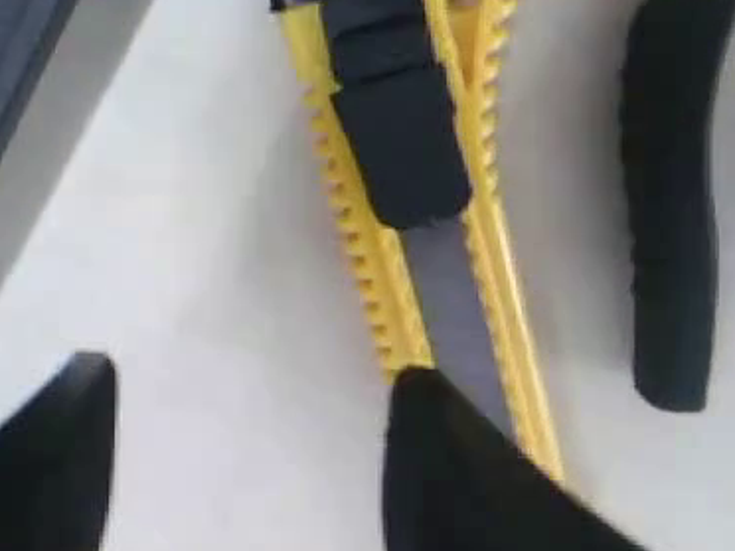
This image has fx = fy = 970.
Query: As the gripper's camera sees it, which way, up or down, to aim at the pliers?
Result: up
Query: How far must the arm move sideways so the gripper is aligned with the pliers? Answer in centimetres. No need to be exact.
Result: right: 6
Query: Compute the x-y correction (gripper frame, no approach) needed to point the gripper at the utility knife. Answer in centimetres. No need to be exact.
Result: right: 3, then up: 3
